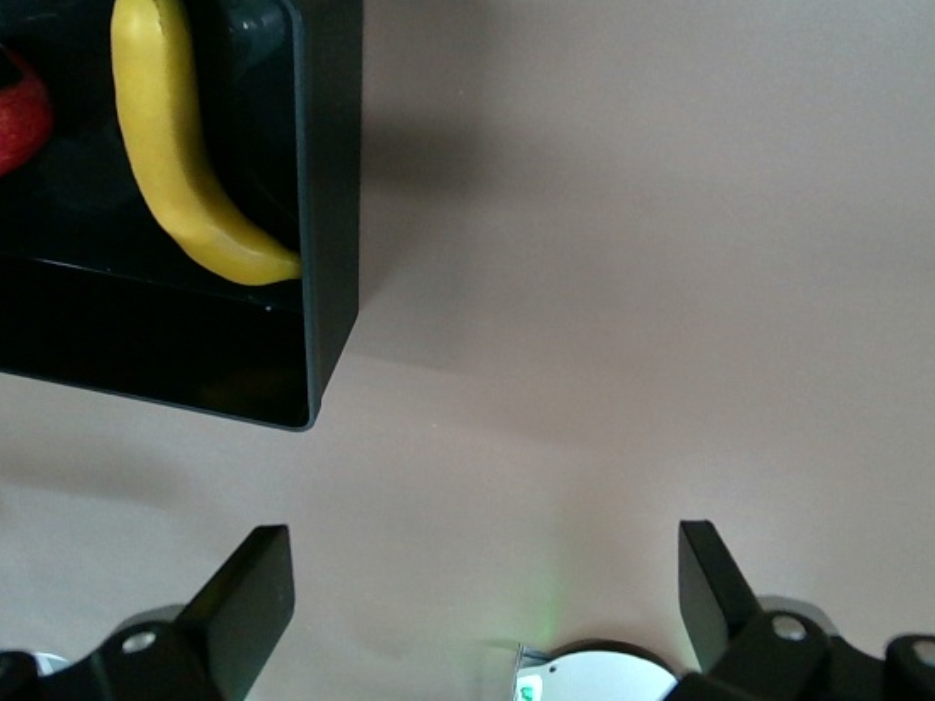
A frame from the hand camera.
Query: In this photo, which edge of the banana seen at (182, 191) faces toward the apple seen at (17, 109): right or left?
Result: Left.
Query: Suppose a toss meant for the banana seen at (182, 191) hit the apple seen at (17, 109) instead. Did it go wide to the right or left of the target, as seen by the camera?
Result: Left.
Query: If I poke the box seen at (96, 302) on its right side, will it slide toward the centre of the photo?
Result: No.
